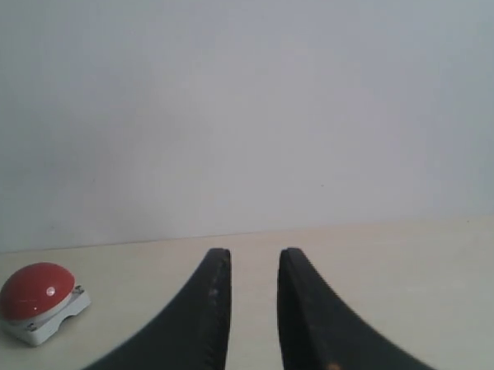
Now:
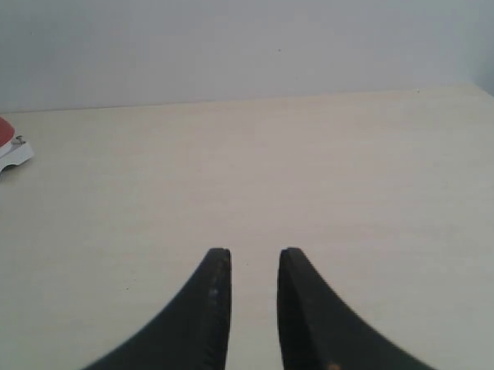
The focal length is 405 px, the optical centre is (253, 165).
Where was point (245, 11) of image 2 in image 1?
[289, 153]
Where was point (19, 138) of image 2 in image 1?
[78, 288]
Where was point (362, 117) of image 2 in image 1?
[412, 256]
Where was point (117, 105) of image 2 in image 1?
[168, 238]
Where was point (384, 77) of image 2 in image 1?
[431, 208]
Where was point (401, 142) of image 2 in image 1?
[456, 292]
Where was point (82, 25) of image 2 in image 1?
[141, 171]
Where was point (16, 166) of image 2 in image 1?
[74, 317]
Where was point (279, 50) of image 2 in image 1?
[323, 186]
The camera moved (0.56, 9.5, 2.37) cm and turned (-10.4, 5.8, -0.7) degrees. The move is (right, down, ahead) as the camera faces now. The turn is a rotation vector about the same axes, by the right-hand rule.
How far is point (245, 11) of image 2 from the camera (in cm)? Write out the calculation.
Match in image 1: (289, 153)
Lens distortion: small
Without the rotation = (289, 153) rotated by (10.4, -5.8, 0.7) degrees = (249, 79)
Parallax in y = 79 - 11 = 68 px
Pixels from centre = 79 - 165 = -86 px
Depth = (focal length * move down - pixels from centre * move ahead) / parallax = (405 * 9.5 - (-86) * 2.37) / 68 = (3847.5 - (-203.82)) / 68 = 4051.32 / 68 = 59.6 cm
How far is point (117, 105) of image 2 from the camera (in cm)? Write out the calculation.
Match in image 1: (168, 238)
Lens distortion: small
Without the rotation = (168, 238) rotated by (10.4, -5.8, 0.7) degrees = (125, 163)
Parallax in y = 163 - 105 = 58 px
Pixels from centre = 163 - 165 = -2 px
Depth = (focal length * move down - pixels from centre * move ahead) / parallax = (405 * 9.5 - (-2) * 2.37) / 58 = (3847.5 - (-4.74)) / 58 = 3852.24 / 58 = 66.4 cm
